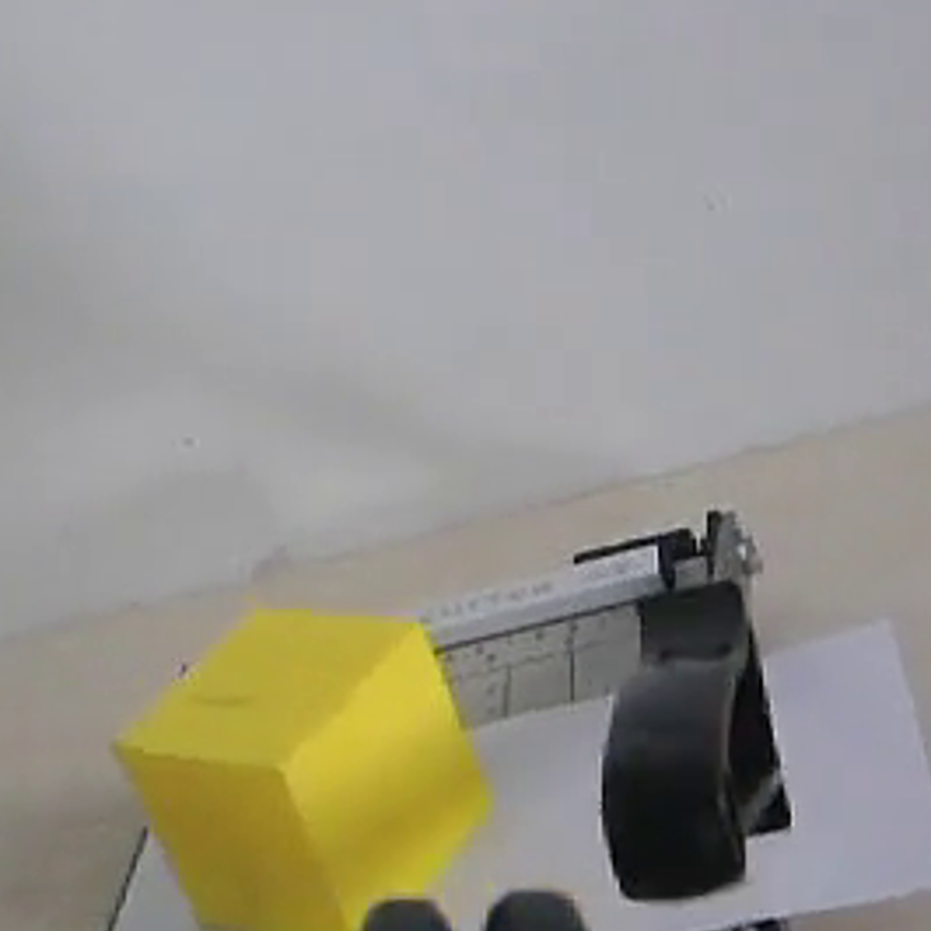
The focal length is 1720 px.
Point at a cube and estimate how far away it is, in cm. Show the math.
Position in the image: (306, 771)
Endpoints: (166, 847), (454, 703)
Apparent size = √((454 − 166)² + (847 − 703)²) = 322 px
True size ≈ 8.1 cm
Distance from the camera = focal length × true size ÷ apparent size = 1720 × 8.1 ÷ 322 = 43.3 cm
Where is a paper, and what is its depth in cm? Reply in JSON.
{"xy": [866, 841], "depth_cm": 39.5}
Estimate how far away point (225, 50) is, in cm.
60.3
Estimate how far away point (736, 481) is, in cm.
65.5
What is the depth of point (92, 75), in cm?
61.0
